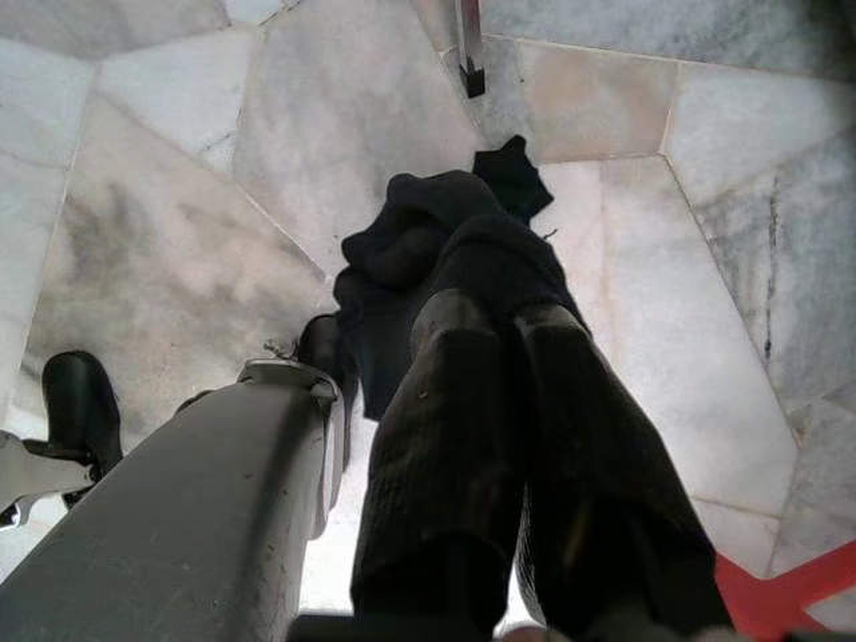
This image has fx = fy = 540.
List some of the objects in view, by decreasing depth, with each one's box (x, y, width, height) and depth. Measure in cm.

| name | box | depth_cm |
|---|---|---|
| metal furniture leg | [456, 0, 30, 98] | 58.5 |
| metal furniture leg | [0, 431, 94, 99] | 49.0 |

